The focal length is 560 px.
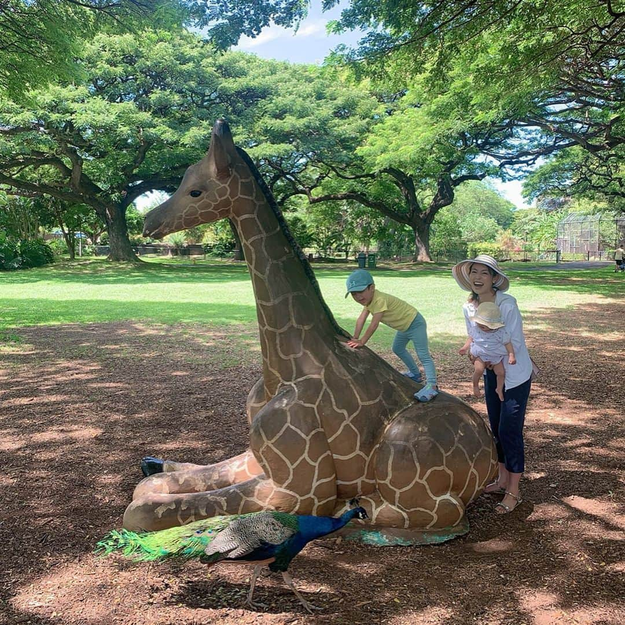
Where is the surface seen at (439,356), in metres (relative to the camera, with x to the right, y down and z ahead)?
(2.00, 0.69, 8.84)

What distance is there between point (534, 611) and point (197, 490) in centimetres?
198

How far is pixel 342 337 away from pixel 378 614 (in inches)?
61.9

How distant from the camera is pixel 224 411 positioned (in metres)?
6.00

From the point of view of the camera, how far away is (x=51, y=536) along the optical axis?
3438 mm

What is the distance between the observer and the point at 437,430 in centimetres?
331

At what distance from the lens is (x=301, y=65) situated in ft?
96.4

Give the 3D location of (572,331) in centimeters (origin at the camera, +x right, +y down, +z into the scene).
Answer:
(506, 38, 1097)

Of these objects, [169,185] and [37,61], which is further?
[169,185]

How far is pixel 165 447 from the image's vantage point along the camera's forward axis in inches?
194

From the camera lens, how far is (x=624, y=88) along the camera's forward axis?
13336 millimetres

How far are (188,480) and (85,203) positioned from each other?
1055 inches

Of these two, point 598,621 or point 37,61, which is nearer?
point 598,621

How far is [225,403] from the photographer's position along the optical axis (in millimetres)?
6301

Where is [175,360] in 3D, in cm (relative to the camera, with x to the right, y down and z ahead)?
(-206, 73, 845)

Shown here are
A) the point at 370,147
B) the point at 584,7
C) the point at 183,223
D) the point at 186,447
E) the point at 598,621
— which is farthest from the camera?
the point at 370,147

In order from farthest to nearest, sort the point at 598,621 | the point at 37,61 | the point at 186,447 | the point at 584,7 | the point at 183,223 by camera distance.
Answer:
the point at 37,61
the point at 584,7
the point at 186,447
the point at 183,223
the point at 598,621

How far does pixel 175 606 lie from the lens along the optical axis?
8.96ft

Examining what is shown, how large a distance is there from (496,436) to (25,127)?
77.6ft

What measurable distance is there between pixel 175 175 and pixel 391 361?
21414mm

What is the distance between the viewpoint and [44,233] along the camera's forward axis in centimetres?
4109

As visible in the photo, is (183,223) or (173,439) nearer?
(183,223)

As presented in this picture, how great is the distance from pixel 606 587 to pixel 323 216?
37.6 meters
